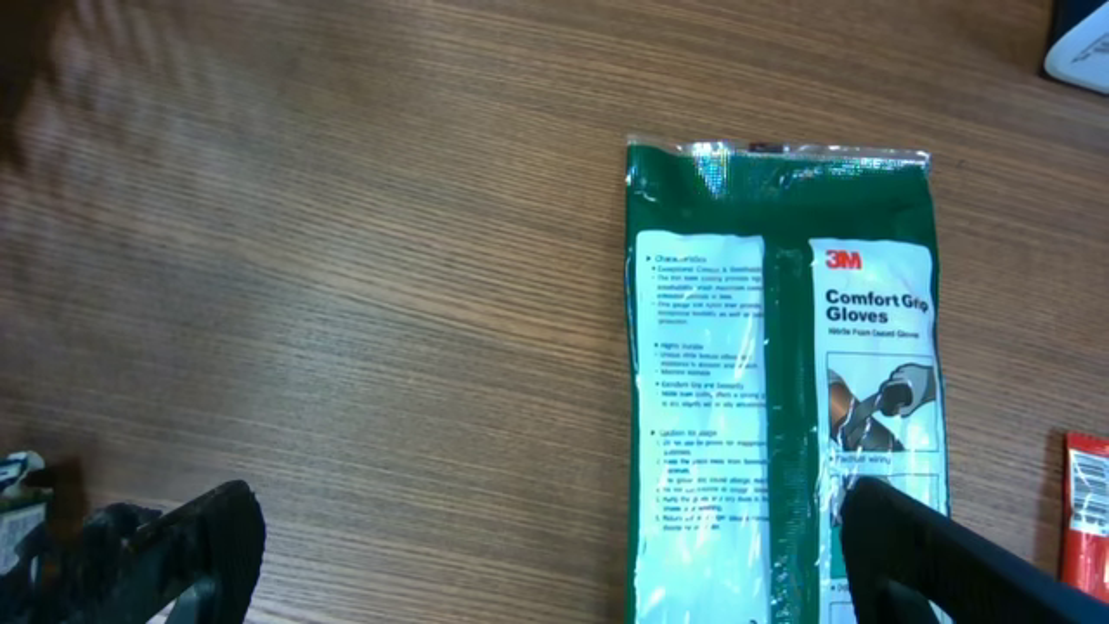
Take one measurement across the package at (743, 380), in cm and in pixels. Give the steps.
Physical span: about 13.0 cm
Endpoints: (631, 380), (943, 380)
Span in pixels = 943 - 631 = 312 px
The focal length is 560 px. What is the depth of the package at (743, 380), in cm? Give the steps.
Distance = focal length * physical span / span in pixels = 560 * 13.0 / 312 = 23.3 cm
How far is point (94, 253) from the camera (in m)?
0.229
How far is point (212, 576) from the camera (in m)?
0.073
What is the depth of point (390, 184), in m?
0.239
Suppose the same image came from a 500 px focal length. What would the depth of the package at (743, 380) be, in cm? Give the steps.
Distance = focal length * physical span / span in pixels = 500 * 13.0 / 312 = 20.8 cm
